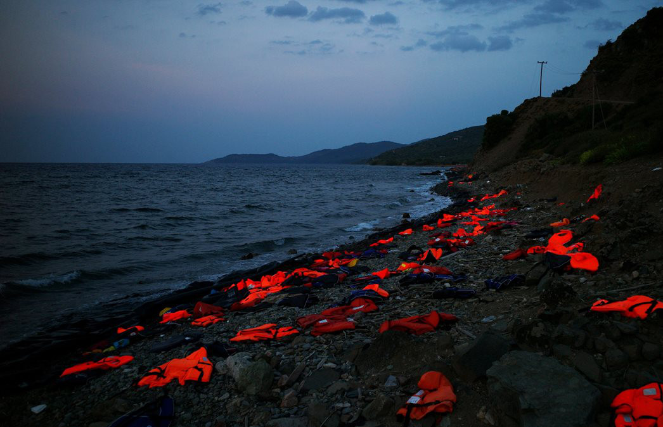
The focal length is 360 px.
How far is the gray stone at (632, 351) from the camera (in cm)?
318.4
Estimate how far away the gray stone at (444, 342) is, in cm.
425.0
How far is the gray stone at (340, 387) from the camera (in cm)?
389.8
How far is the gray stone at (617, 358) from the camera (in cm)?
313.2
